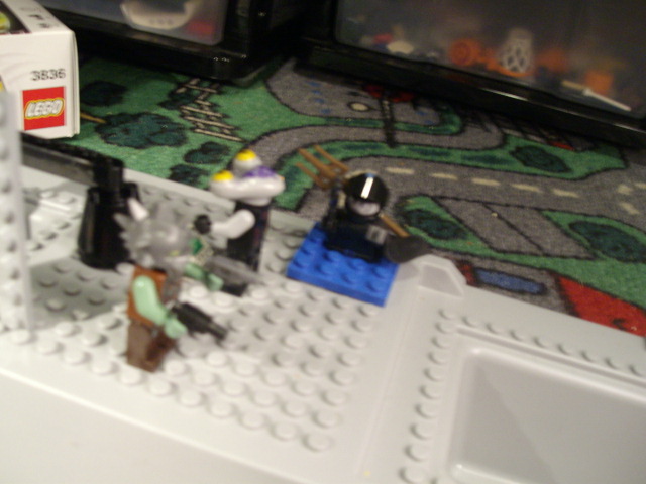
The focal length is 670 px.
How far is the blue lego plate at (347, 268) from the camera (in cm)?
22.0
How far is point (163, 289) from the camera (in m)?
0.147
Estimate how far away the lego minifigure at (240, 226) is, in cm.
19.5
